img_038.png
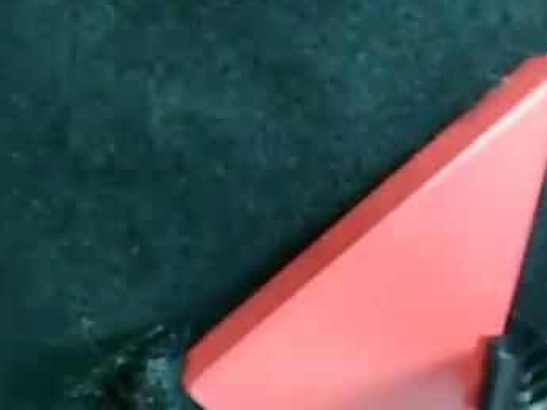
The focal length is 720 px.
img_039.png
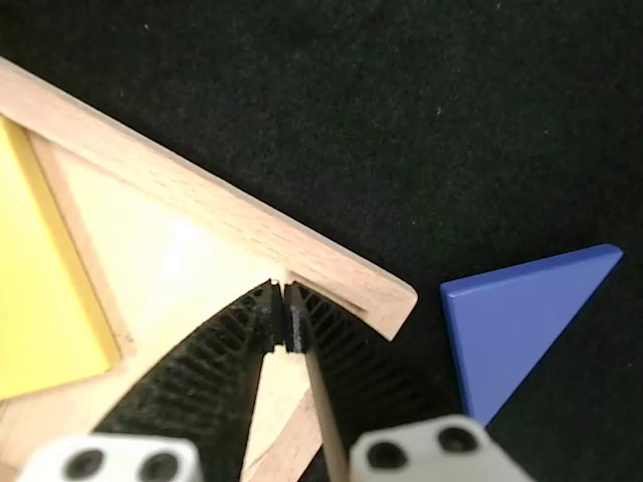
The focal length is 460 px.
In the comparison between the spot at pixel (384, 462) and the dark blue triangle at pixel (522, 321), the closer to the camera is the spot at pixel (384, 462).
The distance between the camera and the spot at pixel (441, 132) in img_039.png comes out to 12.0 cm.
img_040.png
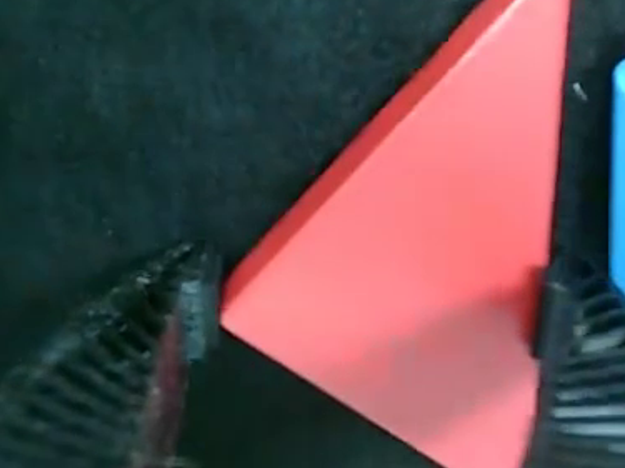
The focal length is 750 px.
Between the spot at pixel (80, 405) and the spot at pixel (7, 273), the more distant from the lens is the spot at pixel (7, 273).
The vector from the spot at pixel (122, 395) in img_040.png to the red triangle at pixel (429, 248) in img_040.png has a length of 5.4 cm.
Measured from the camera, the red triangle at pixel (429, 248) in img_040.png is 12.4 cm away.
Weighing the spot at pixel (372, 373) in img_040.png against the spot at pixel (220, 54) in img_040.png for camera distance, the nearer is the spot at pixel (220, 54) in img_040.png.
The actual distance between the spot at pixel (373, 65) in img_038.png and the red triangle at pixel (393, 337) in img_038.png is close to 4.3 cm.
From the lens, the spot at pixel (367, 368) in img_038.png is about 11.7 cm away.
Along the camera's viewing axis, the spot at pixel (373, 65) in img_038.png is 10.9 cm out.
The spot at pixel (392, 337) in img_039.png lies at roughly 12.8 cm from the camera.
